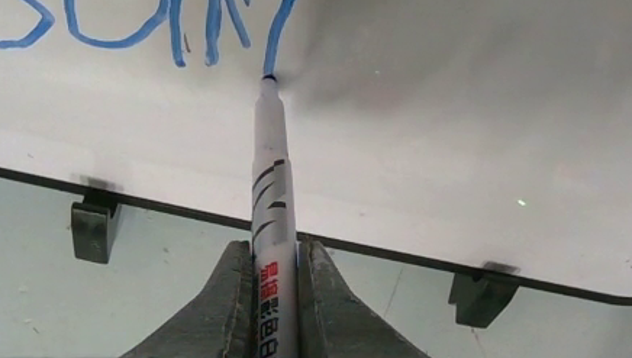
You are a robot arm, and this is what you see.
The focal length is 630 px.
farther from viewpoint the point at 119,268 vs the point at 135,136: point at 119,268
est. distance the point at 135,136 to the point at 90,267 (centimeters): 8
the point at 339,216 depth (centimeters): 22
